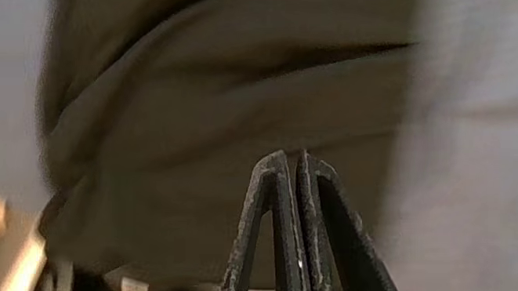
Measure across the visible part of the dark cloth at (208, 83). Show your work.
True size: about 25.4 cm
Endpoints: (41, 83), (410, 83)
Apparent size = 410 - 41 = 369 px
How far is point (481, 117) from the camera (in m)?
0.33
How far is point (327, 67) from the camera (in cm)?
30.0
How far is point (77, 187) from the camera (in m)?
0.35
